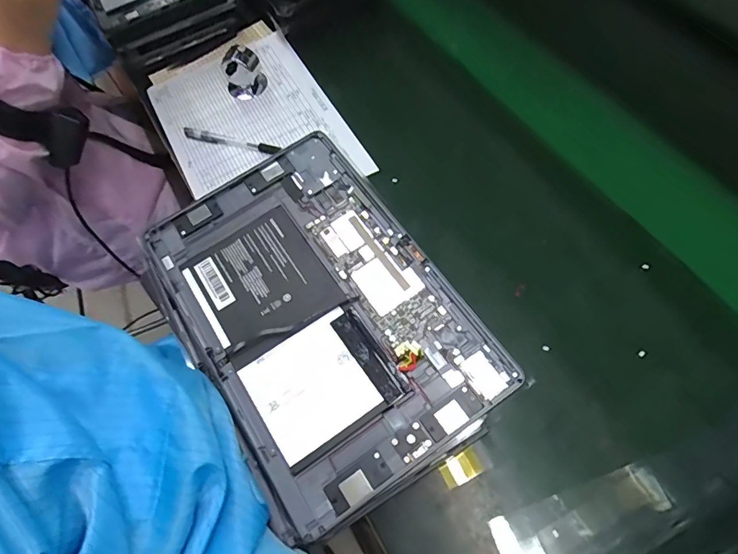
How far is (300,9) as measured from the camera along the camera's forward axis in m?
0.614

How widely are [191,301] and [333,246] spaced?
113mm

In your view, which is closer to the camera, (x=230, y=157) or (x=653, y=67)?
(x=230, y=157)

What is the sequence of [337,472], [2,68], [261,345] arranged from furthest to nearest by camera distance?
1. [2,68]
2. [261,345]
3. [337,472]

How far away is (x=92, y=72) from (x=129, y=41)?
0.634 metres

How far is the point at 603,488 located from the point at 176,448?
0.342 meters

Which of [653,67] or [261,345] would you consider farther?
[653,67]

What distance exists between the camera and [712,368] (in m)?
0.404

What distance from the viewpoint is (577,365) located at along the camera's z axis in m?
0.428

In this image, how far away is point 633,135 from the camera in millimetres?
663

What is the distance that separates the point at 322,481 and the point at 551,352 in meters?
0.260

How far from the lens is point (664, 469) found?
1.258ft

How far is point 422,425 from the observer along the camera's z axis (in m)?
0.285

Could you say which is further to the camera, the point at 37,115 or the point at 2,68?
the point at 37,115

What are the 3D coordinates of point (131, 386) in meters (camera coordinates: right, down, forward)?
(-0.126, 0.058, 0.241)

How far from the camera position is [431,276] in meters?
0.324

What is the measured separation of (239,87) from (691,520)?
26.77 inches

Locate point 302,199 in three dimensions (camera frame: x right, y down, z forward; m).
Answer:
(-0.053, -0.062, 0.361)

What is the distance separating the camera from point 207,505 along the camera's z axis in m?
0.237

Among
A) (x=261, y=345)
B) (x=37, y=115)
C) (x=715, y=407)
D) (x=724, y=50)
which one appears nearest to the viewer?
(x=261, y=345)

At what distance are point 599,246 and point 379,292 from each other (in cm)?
28.3

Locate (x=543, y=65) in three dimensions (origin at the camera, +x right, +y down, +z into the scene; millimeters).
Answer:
(252, -306, 656)

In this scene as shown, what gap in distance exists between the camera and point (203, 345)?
317mm
